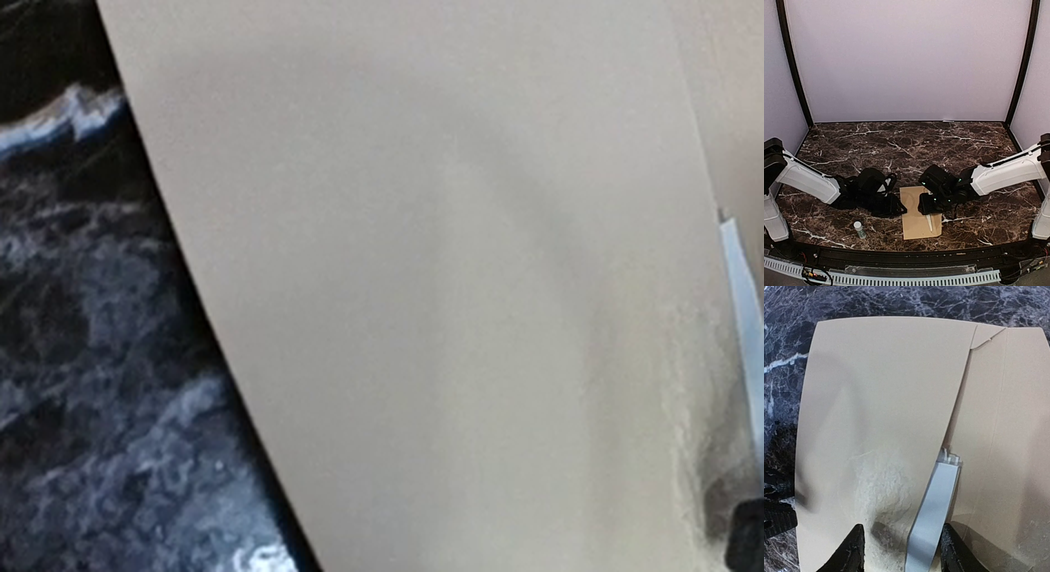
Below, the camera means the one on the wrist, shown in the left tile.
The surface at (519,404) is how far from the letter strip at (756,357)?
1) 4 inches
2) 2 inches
2
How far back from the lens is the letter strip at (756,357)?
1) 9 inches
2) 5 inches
2
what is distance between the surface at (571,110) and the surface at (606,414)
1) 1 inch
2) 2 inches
2
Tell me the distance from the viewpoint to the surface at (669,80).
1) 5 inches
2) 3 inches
1
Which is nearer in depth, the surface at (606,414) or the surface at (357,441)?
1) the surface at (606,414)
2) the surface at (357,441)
2
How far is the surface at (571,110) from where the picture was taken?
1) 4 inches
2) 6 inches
1
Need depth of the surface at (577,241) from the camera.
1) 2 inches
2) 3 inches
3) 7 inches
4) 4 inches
4
